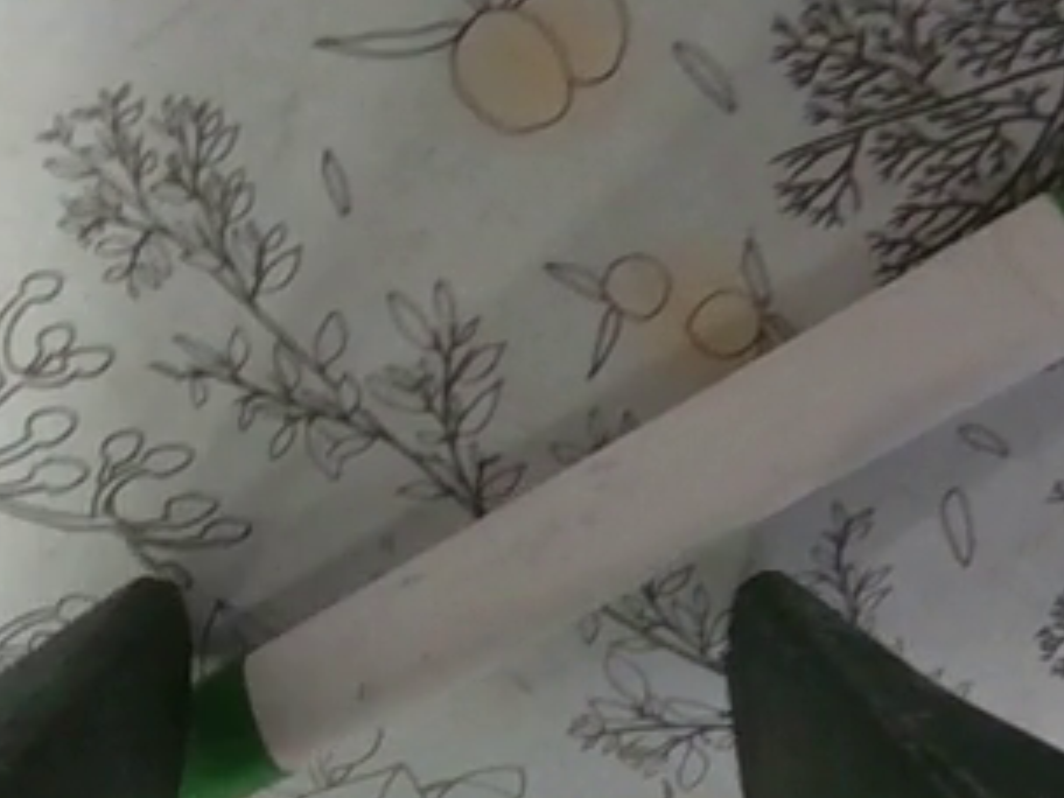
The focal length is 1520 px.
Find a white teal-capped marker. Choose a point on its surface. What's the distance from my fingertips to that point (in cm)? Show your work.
Where the fingertips would meet: at (454, 606), depth ≈ 14.9 cm
White teal-capped marker: at (1051, 278), depth ≈ 12.9 cm
Ahead = object depth - fingertip depth = 12.9 - 14.9 = -2.0 cm
Right of the fingertips ≈ 5.1 cm
Down from the fingertips ≈ -3.0 cm
Distance = sqrt(ahead^2 + right^2 + down^2) = sqrt((-2.0)^2 + 5.1^2 + (-3.0)^2) = 6.2 cm
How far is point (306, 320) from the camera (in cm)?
13.6
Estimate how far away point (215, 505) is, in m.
0.145
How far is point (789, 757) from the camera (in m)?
0.120
